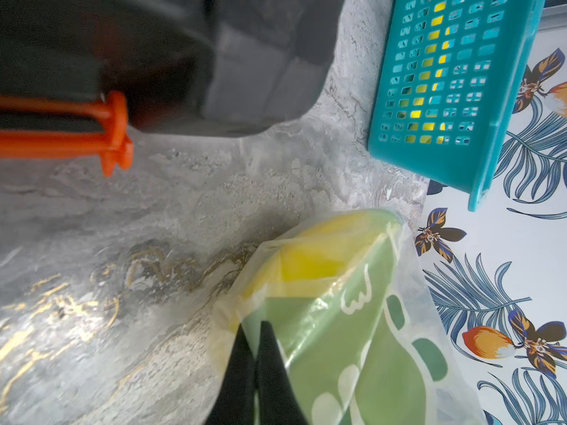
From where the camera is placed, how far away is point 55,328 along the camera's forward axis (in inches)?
3.55

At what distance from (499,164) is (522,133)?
0.068m

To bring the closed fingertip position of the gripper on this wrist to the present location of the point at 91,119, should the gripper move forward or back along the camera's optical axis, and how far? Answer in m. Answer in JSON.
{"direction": "back", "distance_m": 0.048}

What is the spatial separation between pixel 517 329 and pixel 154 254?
79.5cm

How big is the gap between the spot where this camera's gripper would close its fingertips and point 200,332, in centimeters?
7.7

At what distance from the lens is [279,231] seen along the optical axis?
0.193 metres

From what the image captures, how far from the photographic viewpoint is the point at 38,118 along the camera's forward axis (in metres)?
0.042

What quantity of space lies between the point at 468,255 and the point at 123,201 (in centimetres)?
76.8

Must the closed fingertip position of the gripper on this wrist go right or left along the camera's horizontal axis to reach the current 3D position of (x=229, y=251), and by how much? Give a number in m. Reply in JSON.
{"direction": "left", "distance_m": 0.026}

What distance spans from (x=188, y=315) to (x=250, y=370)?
87mm

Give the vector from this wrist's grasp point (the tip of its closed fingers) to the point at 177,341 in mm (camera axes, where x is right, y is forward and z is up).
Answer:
(-54, 43, -26)

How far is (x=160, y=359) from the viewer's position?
0.134m

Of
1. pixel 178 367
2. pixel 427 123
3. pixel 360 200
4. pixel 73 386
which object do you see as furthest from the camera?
pixel 360 200

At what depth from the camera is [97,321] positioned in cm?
10.2

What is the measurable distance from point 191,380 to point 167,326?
5.1 centimetres

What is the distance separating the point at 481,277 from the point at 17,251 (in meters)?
0.809

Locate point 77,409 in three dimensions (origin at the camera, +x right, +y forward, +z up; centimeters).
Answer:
(-9.6, 10.5, -8.6)

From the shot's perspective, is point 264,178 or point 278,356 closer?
point 278,356

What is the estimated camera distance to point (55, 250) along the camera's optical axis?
0.274ft

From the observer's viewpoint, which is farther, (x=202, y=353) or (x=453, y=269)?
(x=453, y=269)

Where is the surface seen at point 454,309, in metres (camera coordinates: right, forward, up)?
(0.435, 0.679, -0.232)

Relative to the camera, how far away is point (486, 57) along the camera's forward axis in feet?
0.615

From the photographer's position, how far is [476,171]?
197mm

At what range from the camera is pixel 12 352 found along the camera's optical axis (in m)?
0.081

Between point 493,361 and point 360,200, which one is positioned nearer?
point 360,200

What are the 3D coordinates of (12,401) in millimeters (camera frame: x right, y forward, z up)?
(-106, 85, -70)

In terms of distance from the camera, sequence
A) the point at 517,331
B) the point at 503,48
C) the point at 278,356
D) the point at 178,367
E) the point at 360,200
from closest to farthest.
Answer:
the point at 278,356 < the point at 178,367 < the point at 503,48 < the point at 360,200 < the point at 517,331
